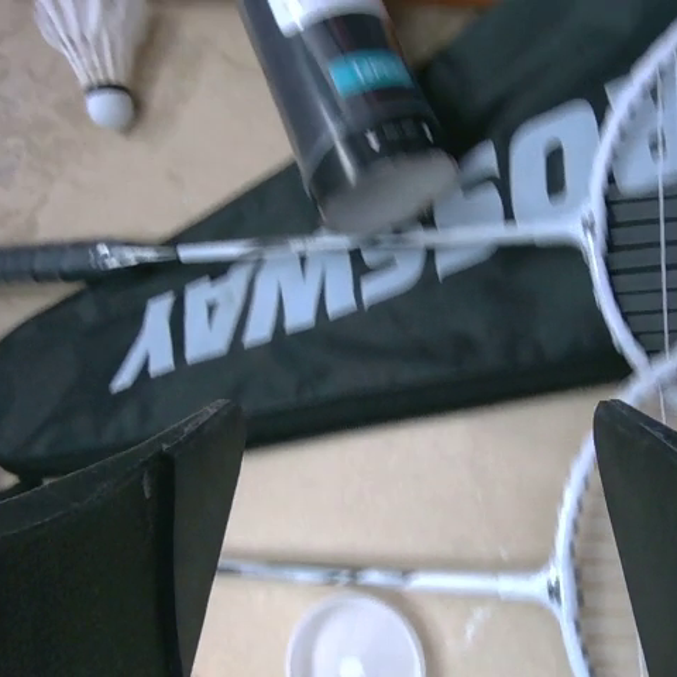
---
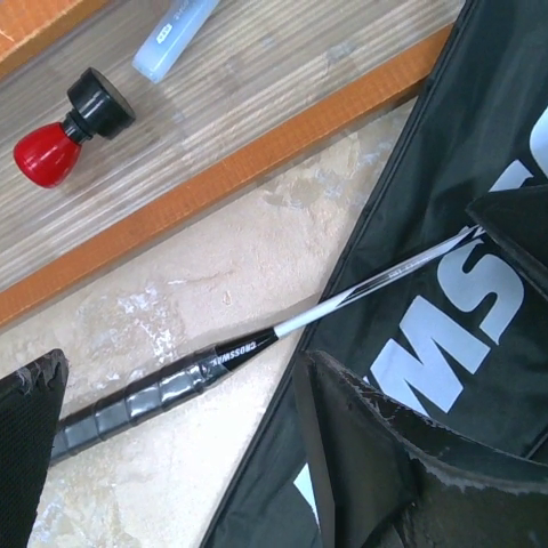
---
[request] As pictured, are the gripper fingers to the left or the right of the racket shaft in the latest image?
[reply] right
